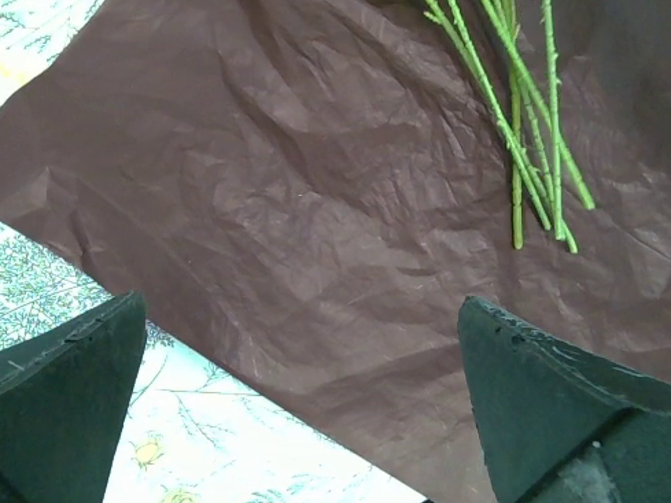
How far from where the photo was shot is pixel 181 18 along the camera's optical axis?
34.8 cm

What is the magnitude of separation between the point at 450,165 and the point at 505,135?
0.155 ft

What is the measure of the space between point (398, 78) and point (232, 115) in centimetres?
13.0

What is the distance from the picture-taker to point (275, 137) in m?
0.36

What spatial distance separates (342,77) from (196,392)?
23.7 cm

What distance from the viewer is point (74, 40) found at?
32.6cm

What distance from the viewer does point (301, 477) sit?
0.34m

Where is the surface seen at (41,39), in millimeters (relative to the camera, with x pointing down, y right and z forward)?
(-133, -184, 319)

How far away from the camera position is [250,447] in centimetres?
32.9

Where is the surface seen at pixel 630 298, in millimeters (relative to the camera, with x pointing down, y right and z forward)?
(37, 236, 440)

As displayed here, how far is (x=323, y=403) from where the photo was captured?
34.7cm

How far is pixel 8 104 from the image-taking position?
1.010 feet

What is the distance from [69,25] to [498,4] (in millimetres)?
309

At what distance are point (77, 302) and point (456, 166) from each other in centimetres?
27.8

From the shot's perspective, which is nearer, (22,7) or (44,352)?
(44,352)

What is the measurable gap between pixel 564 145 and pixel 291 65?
21.2 centimetres

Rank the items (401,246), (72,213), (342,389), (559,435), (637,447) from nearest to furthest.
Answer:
(637,447)
(559,435)
(72,213)
(342,389)
(401,246)

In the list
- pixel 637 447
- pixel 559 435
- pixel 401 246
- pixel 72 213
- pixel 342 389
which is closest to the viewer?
pixel 637 447

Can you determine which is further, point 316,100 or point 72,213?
point 316,100

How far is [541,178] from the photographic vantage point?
42.3 cm

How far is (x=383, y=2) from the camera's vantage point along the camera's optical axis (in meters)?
0.40

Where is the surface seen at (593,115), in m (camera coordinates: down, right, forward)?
(-0.114, 0.216, 0.454)

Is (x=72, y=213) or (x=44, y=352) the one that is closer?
(x=44, y=352)
